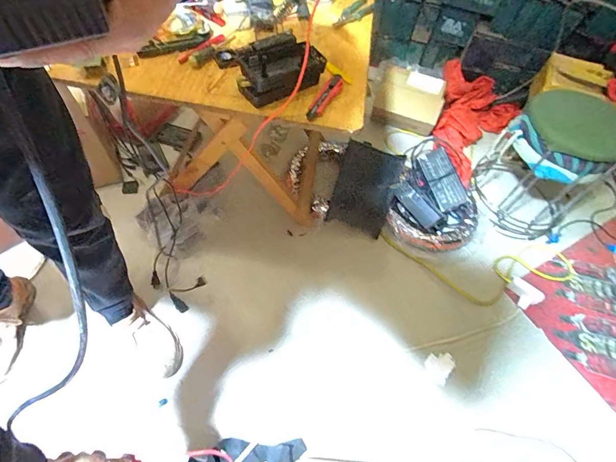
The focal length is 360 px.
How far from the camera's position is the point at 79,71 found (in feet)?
2.37

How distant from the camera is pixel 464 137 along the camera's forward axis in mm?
1423

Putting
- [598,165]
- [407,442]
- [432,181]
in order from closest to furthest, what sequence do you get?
[407,442], [598,165], [432,181]

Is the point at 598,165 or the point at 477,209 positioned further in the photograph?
the point at 477,209

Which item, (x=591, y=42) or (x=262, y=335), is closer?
(x=262, y=335)

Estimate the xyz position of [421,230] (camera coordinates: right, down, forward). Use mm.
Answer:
(381, -3, 1188)

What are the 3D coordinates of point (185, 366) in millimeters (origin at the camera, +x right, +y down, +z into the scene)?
(-331, 367, 964)

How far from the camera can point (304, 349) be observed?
3.439 feet

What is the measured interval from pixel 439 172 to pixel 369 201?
0.26 metres

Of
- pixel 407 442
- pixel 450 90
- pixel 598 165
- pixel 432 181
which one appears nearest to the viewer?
pixel 407 442

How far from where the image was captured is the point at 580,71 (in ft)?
4.24

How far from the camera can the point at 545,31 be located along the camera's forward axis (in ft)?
4.45

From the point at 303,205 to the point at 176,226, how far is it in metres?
0.42

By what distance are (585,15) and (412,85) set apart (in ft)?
2.04

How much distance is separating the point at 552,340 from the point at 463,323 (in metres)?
0.27

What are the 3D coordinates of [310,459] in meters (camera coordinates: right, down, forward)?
(0.007, 0.534, 0.833)

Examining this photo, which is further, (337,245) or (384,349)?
(337,245)

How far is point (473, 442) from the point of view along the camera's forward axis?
2.964ft

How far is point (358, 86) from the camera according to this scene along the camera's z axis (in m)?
0.80

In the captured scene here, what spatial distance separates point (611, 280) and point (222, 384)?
1306 mm

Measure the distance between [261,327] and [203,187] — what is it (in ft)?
1.63

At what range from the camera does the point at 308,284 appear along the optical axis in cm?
115.1

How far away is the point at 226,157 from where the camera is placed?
1182 millimetres
